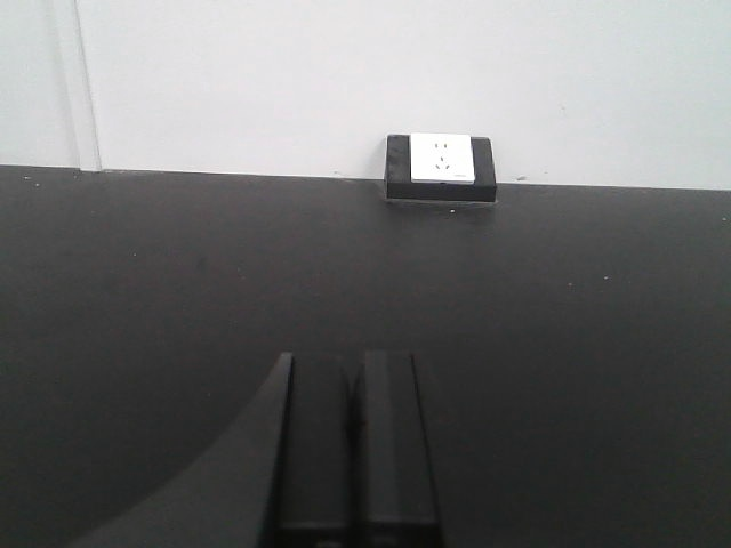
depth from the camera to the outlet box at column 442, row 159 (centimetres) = 76.8
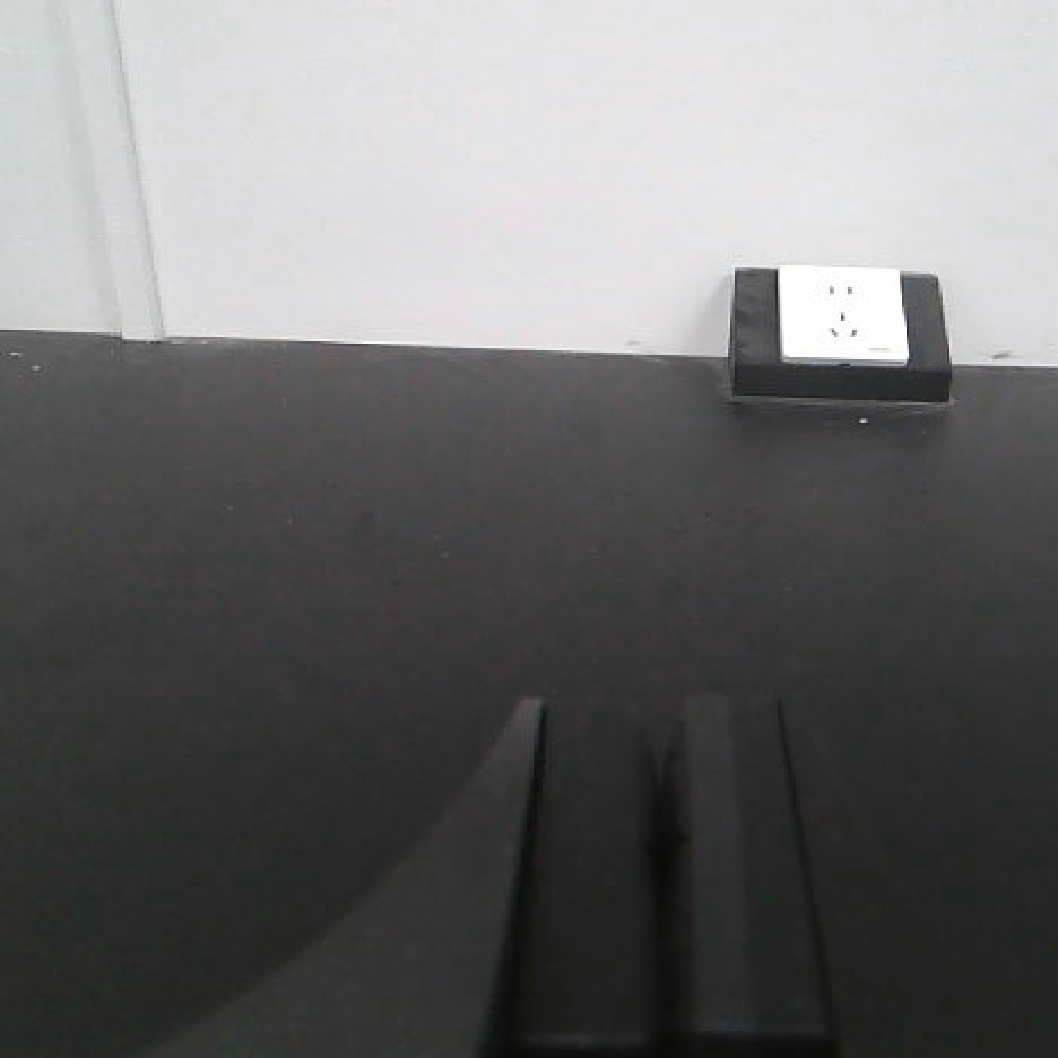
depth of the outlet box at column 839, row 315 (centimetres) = 76.4
